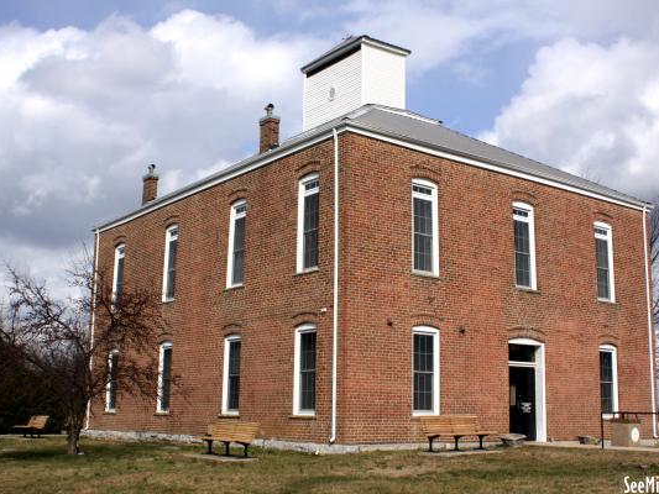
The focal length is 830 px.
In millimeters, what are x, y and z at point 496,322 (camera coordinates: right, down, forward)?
(4328, 1971, 21370)

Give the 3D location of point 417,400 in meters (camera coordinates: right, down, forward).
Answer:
(2.07, 3.63, 19.48)

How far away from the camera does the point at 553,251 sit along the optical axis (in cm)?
2324

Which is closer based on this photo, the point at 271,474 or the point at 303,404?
the point at 271,474

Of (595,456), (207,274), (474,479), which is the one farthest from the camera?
(207,274)

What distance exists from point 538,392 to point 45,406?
19041mm

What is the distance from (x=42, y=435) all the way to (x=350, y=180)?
18354mm

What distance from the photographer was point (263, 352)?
21116 mm

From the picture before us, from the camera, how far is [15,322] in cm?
2047

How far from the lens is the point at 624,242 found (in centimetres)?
2549

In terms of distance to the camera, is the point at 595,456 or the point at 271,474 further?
the point at 595,456

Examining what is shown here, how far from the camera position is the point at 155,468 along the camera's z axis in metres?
16.1

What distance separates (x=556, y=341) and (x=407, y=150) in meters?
6.97

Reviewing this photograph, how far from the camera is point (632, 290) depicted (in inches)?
999

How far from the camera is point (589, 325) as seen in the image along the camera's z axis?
2365cm

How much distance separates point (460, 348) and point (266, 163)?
23.4 ft

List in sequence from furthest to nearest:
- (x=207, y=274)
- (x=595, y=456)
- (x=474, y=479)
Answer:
(x=207, y=274) > (x=595, y=456) > (x=474, y=479)

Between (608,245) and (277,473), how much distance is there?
48.0 feet

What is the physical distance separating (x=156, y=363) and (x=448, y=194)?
10080 millimetres

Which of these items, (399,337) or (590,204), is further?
(590,204)

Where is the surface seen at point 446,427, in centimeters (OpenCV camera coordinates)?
(264, 406, 1851)

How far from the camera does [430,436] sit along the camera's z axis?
707 inches

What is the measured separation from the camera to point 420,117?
86.5 ft
